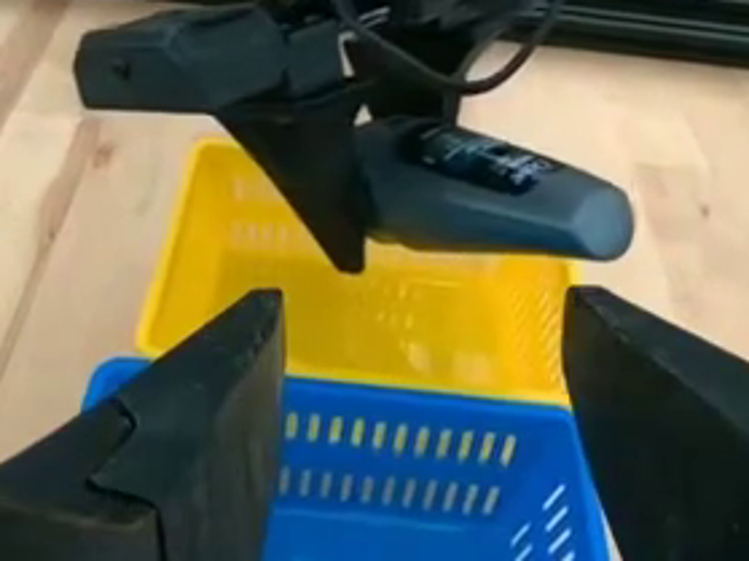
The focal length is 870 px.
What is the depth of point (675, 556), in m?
0.08
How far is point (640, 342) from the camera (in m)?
0.09
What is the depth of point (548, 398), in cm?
32.0
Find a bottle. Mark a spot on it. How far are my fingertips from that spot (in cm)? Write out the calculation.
Where the fingertips would meet: pixel (420, 321), depth ≈ 10.9 cm
Bottle: pixel (516, 197), depth ≈ 24.8 cm
Forward = object depth − fingertip depth = 24.8 − 10.9 = 13.9 cm
Right of the fingertips ≈ 4.1 cm
Down from the fingertips ≈ -1.2 cm
Distance = √(forward² + right² + down²) = √(13.9² + 4.1² + (-1.2)²) = 14.5 cm
